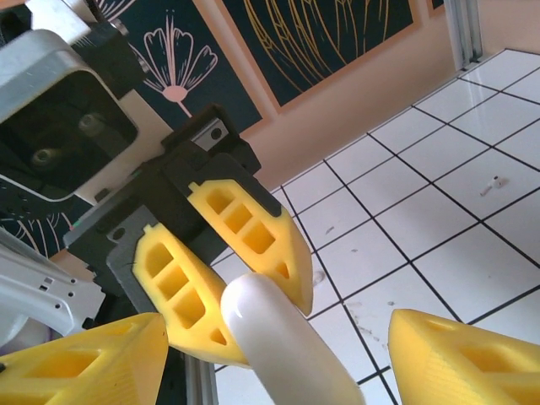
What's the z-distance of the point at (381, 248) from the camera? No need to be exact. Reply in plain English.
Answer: The point at (381, 248) is at a depth of 46 centimeters.
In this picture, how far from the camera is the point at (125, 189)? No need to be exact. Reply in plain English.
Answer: In this image, the depth of the point at (125, 189) is roughly 15 centimeters.
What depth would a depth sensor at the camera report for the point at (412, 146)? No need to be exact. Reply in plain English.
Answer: From the lens, the point at (412, 146) is about 57 centimeters away.
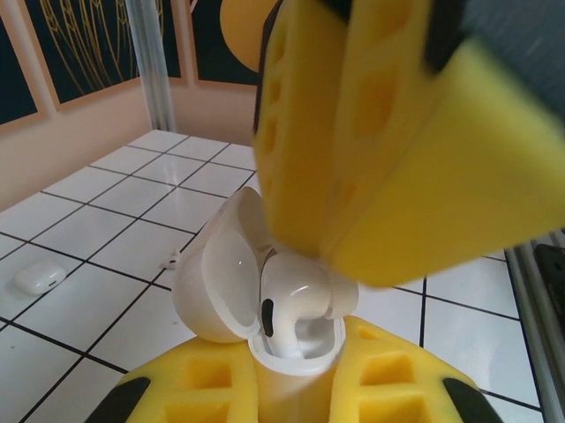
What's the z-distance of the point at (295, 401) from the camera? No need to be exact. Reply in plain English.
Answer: The point at (295, 401) is at a depth of 7 centimeters.
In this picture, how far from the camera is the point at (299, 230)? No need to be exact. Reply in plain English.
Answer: In this image, the depth of the point at (299, 230) is roughly 8 centimeters.
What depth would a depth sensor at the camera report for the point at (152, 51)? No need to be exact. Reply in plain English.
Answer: From the lens, the point at (152, 51) is about 73 centimeters away.
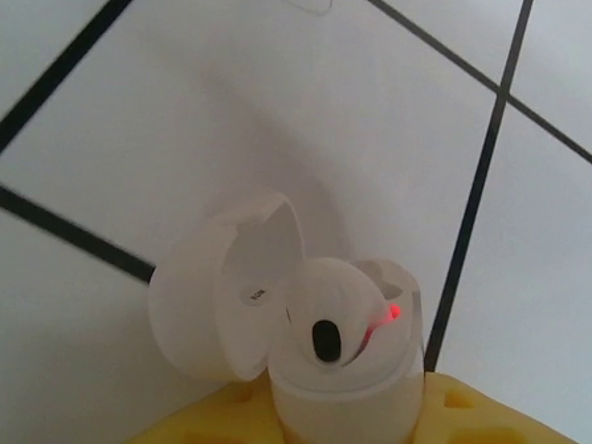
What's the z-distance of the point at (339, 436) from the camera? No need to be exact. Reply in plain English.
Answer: The point at (339, 436) is at a depth of 7 centimeters.
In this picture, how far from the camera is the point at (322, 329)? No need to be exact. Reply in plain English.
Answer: In this image, the depth of the point at (322, 329) is roughly 7 centimeters.
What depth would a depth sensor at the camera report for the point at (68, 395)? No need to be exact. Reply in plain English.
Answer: From the lens, the point at (68, 395) is about 9 centimeters away.
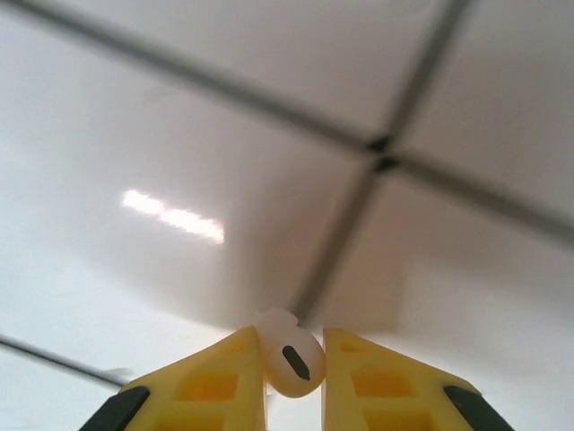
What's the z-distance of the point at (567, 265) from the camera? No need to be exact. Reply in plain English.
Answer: The point at (567, 265) is at a depth of 9 centimeters.
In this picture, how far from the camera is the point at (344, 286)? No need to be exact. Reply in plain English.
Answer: In this image, the depth of the point at (344, 286) is roughly 9 centimeters.
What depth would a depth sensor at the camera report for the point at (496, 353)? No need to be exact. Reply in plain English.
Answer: From the lens, the point at (496, 353) is about 10 centimeters away.
